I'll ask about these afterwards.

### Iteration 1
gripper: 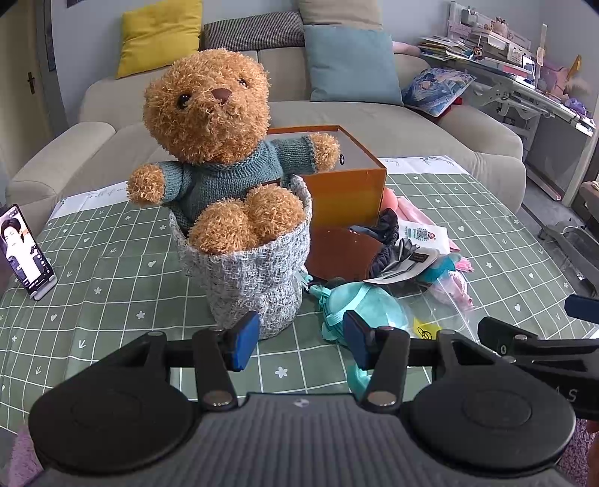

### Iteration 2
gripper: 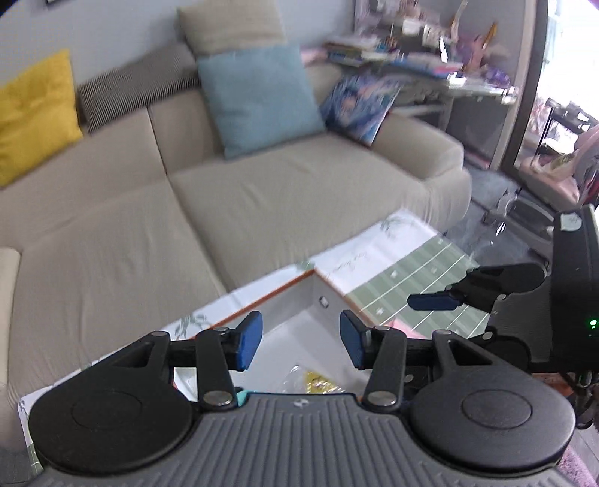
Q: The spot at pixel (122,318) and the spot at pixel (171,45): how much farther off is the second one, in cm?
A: 27.8 centimetres
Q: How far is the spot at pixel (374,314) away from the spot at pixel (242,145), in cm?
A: 71.3 centimetres
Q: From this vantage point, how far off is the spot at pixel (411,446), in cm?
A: 4.1 centimetres
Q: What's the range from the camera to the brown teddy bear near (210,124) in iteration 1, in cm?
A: 17.9 centimetres
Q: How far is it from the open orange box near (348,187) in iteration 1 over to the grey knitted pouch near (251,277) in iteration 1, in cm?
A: 23.8 centimetres
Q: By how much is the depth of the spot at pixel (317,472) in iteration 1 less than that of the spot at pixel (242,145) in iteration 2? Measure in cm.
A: 87.4 centimetres
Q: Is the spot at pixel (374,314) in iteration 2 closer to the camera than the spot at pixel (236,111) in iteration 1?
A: no
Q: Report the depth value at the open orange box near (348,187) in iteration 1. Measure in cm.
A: 39.8 centimetres
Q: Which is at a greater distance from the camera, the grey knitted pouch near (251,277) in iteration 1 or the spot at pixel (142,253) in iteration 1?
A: the spot at pixel (142,253) in iteration 1
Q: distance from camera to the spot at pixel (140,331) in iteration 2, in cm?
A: 49.1 centimetres
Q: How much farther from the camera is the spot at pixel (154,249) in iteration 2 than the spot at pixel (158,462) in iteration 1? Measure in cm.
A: 60.6 centimetres
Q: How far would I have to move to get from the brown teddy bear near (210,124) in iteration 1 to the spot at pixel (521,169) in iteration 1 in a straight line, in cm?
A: 117.9 centimetres
